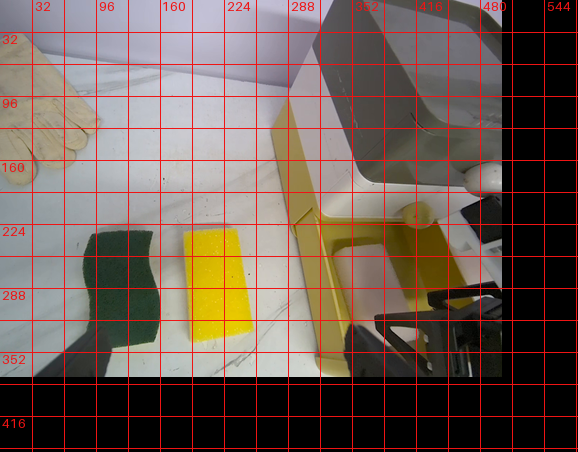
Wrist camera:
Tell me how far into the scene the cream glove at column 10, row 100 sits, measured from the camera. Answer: About 33.6 cm.
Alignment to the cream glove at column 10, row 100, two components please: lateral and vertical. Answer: Move the gripper 30.4 cm left and 5.2 cm up.
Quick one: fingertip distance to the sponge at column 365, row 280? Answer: I estimate 27.8 cm.
